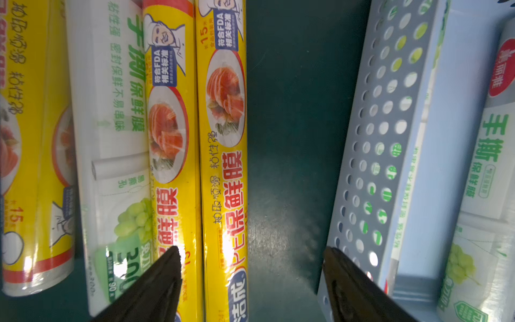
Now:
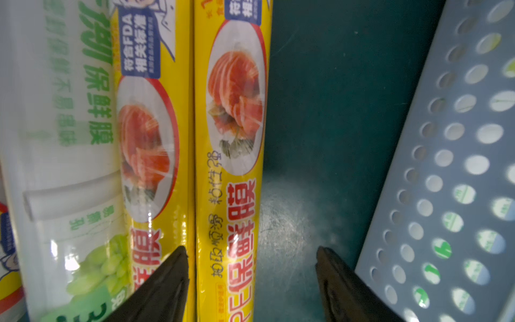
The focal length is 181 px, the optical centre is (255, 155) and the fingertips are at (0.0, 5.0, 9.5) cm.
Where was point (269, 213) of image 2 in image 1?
[257, 186]
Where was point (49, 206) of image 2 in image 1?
[106, 170]
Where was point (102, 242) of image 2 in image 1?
[137, 200]
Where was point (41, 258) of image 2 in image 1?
[100, 206]
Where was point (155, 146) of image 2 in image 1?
[173, 130]
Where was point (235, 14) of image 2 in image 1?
[222, 46]
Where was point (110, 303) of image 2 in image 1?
[141, 249]
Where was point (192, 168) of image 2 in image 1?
[198, 144]
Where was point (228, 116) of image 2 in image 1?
[220, 108]
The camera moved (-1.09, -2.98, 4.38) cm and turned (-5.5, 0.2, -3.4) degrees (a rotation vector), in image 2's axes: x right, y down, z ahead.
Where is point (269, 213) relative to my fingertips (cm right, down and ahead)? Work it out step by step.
In image 1: (257, 186)
Lens distortion: small
Corrected for the turn = (257, 186) rotated by (5.5, -0.2, 3.4) degrees = (255, 168)
Disparity in y = 168 - 213 = -45 px
Pixels from centre = 168 - 155 = 13 px
Depth = (focal length · move down - pixels from centre · move ahead) / disparity = (181 · (-2.98) - 13 · 4.38) / (-45) = (-539.38 - 56.94) / (-45) = -596.32 / (-45) = 13.3 cm
Right of the camera ≈ 1.1 cm
Down from the camera ≈ 4.0 cm
From the fingertips = (right, down, depth) - fingertips = (1.1, 4.0, 13.3) - (0.0, 5.0, 9.5) = (1.1, -1.0, 3.8) cm
Would closing now pinch that exact spot? no
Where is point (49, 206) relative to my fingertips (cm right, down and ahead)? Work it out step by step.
In image 1: (106, 170)
Lens distortion: small
Corrected for the turn = (106, 170) rotated by (5.5, -0.2, 3.4) degrees = (105, 144)
Disparity in y = 144 - 206 = -62 px
Pixels from centre = 144 - 155 = -11 px
Depth = (focal length · move down - pixels from centre · move ahead) / disparity = (181 · (-2.98) - (-11) · 4.38) / (-62) = (-539.38 - (-48.18)) / (-62) = -491.2 / (-62) = 7.9 cm
Right of the camera = (x - centre x) · depth / focal length = (49 - 255) · 7.9 / 181 = -9.0 cm
Down from the camera = (y - centre y) · depth / focal length = (206 - 155) · 7.9 / 181 = 2.2 cm
From the fingertips = (right, down, depth) - fingertips = (-9.0, 2.2, 7.9) - (0.0, 5.0, 9.5) = (-9.0, -2.8, -1.6) cm
Would closing now pinch that exact spot? no
